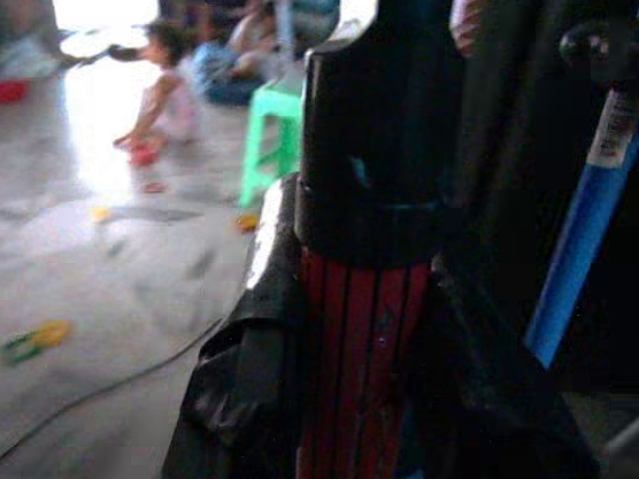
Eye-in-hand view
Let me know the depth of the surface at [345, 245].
2.6 in.

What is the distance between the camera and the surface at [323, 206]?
2.5 in.

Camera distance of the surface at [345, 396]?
Its depth is about 3.1 in.

